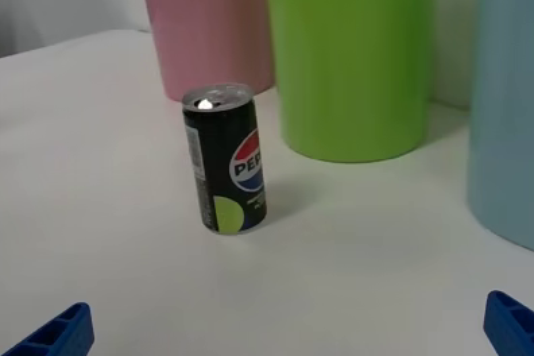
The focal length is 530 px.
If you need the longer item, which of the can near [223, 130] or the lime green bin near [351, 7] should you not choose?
The can.
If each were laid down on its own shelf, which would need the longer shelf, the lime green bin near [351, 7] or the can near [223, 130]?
The lime green bin.
